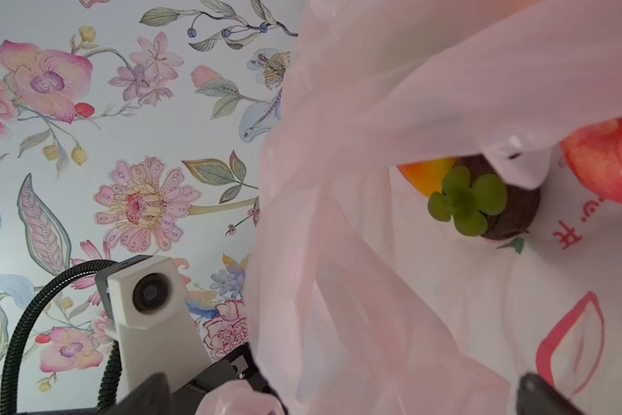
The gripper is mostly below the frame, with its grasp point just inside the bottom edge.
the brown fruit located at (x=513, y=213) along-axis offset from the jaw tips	4.7 inches.
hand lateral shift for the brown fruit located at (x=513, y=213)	Right by 4.2 inches.
